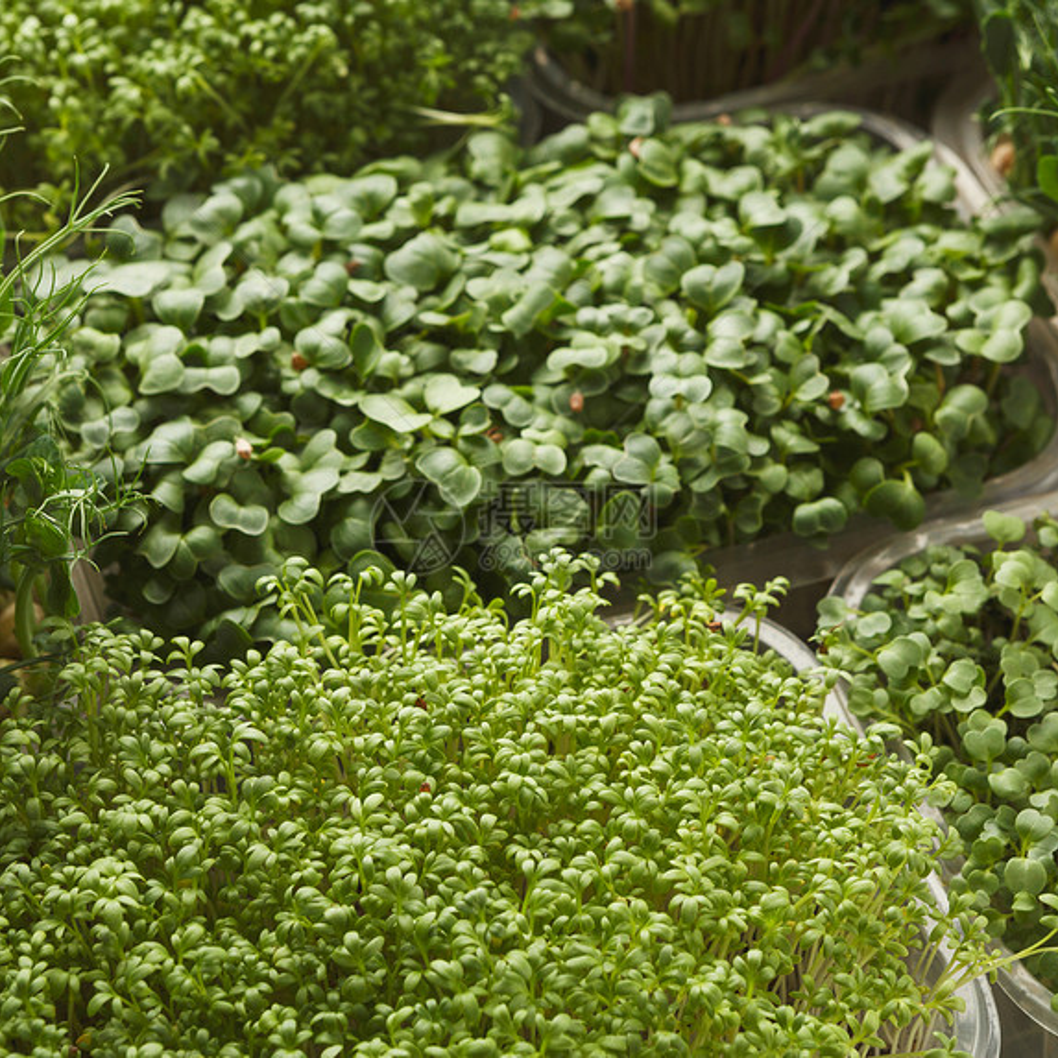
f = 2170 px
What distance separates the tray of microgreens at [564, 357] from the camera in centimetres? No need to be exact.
Roughly 32 centimeters.

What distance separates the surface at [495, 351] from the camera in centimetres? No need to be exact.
Roughly 32 centimeters.

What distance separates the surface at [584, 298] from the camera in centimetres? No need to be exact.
Roughly 33 centimeters.

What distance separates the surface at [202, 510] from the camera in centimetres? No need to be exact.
Roughly 31 centimeters.

